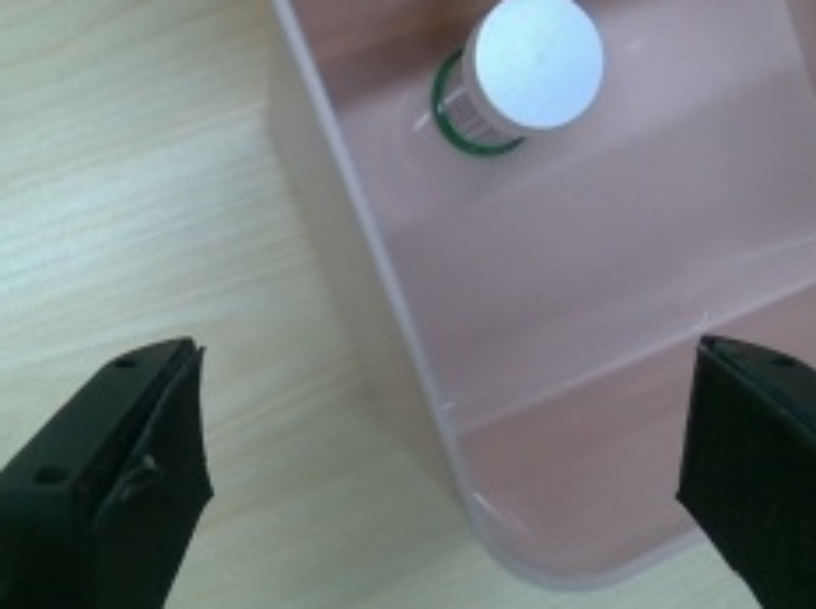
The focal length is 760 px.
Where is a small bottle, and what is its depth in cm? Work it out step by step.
Location: (516, 82)
Opposite edges: (474, 34), (563, 123)
Size in the image = sqrt((563 - 474)^2 + (123 - 34)^2) = 126 px
Real size: about 3.7 cm
Distance from the camera = focal length * real size / size in the image = 760 * 3.7 / 126 = 22.3 cm
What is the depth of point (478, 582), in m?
0.289
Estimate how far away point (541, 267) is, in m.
0.283
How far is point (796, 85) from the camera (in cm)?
29.6
